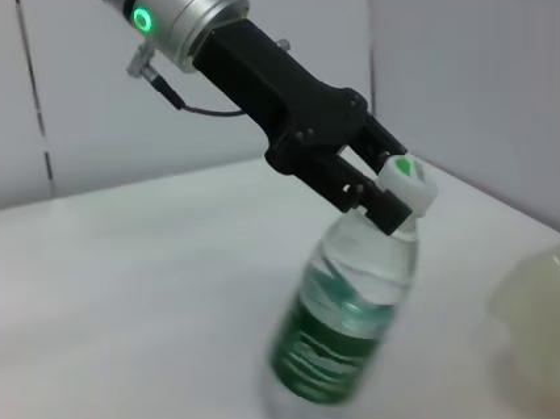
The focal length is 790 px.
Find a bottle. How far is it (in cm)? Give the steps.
Position in the image: (360, 269)
Edge pixels: (305, 270), (394, 317)
Span in pixels = sqrt((394 - 305)**2 + (317 - 270)**2) = 101 px
Physical span ~ 5.7 cm
Depth = focal length * physical span / span in pixels = 790 * 5.7 / 101 = 44.6 cm
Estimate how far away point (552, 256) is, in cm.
56.7
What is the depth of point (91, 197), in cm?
88.4
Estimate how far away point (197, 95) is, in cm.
92.5
